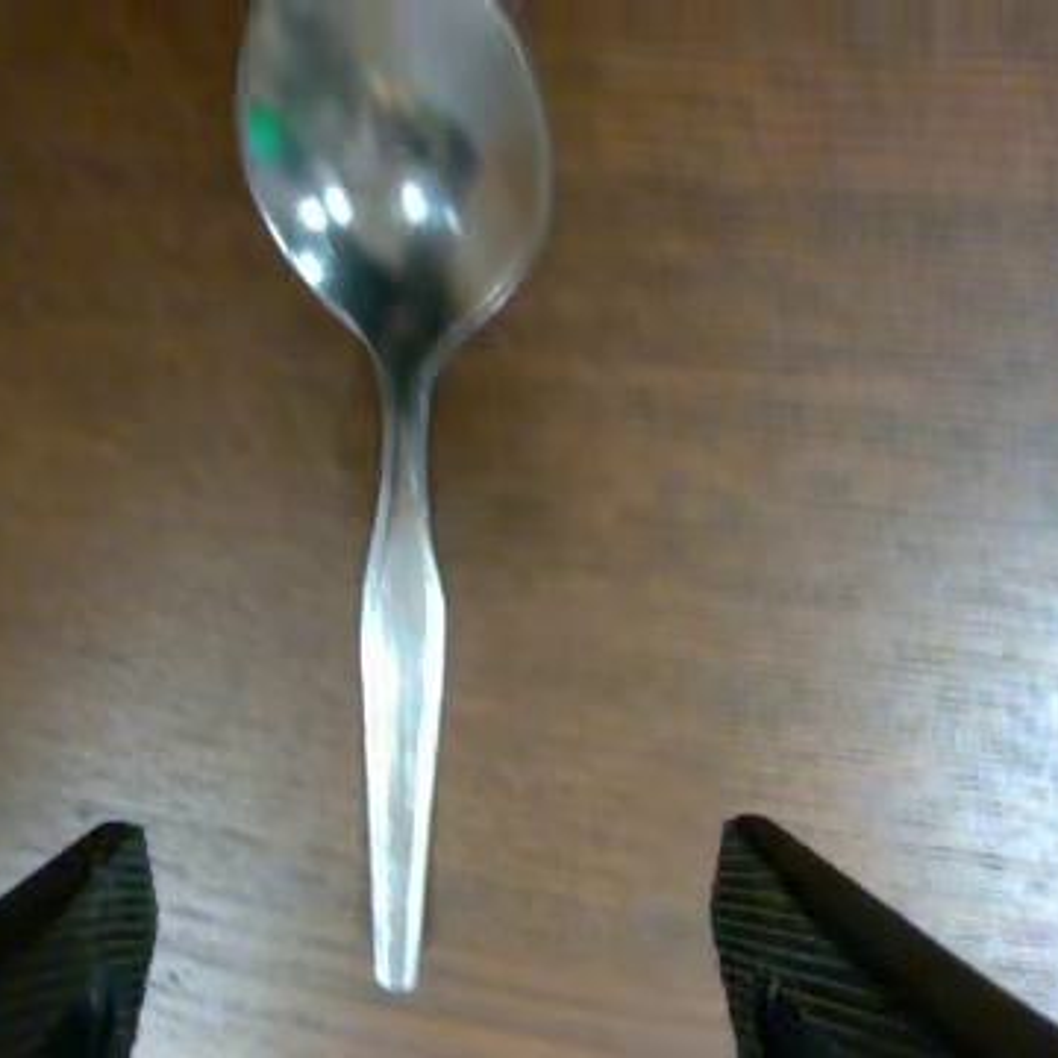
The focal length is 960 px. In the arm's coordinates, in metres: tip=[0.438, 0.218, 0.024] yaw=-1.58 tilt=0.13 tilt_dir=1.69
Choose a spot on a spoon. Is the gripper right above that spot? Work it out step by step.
Spoon: pixel (389, 104)
Where the gripper would land: (464, 687)
Error right in the image ~ -0.008 m
Error up in the image ~ 0.069 m
Image right, in the arm's axes = (cos(yaw), sin(yaw)) = (cos(-1.58), sin(-1.58)) = (-0.009, -1.000)
Image up, in the arm's axes = (-sin(yaw), cos(yaw)) = (1.000, -0.009)
Move = error right * image right + error up * image up = -0.008 * (-0.009, -1.000) + 0.069 * (1.000, -0.009) = (0.069, 0.007) m
New position = tip + move = (0.438, 0.218) + (0.069, 0.007) = (0.507, 0.225) m
Length of the move = sqrt(0.069**2 + 0.007**2) = 0.069 m
Lined up (within 0.02 m)? 0.069 >= 0.02, so no
